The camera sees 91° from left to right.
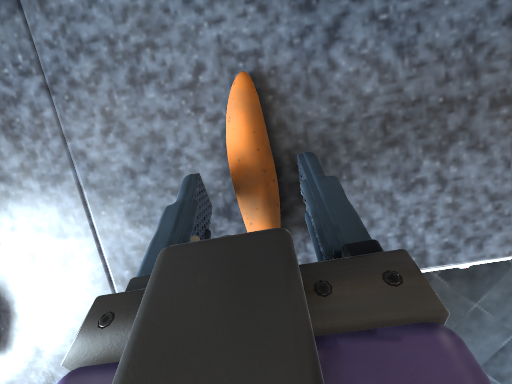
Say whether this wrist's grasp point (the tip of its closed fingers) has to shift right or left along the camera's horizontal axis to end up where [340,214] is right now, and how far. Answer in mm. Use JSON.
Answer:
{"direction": "right", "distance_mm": 36}

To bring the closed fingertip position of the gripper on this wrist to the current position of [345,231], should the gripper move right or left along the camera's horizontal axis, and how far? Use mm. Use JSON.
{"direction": "right", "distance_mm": 35}

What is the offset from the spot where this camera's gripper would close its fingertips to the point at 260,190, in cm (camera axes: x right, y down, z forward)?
(0.5, 0.5, 0.1)

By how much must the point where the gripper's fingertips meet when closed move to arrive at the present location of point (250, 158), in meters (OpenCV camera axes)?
(-0.001, -0.015, -0.001)

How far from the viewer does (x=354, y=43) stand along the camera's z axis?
163 mm

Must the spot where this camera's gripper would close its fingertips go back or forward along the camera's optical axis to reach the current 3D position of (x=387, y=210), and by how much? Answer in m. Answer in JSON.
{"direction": "forward", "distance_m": 0.024}

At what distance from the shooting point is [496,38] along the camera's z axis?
158mm

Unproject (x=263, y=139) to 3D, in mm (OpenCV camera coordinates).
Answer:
(5, -34, 161)

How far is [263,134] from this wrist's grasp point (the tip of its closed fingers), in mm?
32

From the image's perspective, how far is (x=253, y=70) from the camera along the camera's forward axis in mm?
169

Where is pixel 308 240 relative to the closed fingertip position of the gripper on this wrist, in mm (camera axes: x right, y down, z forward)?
(42, 43, 32)

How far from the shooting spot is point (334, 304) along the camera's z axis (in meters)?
0.062

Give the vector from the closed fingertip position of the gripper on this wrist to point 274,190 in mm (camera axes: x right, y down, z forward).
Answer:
(15, 5, 7)

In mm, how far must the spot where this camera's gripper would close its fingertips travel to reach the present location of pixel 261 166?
12

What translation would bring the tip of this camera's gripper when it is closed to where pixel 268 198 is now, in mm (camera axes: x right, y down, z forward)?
(11, 11, 3)

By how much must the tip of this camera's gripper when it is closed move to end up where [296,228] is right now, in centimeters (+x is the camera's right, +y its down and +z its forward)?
(3.3, 3.4, 3.0)

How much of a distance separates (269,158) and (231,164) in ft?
0.083

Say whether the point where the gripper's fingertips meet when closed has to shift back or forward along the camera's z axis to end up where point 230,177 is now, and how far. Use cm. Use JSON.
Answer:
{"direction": "forward", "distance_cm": 2.5}

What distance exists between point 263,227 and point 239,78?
0.319 feet
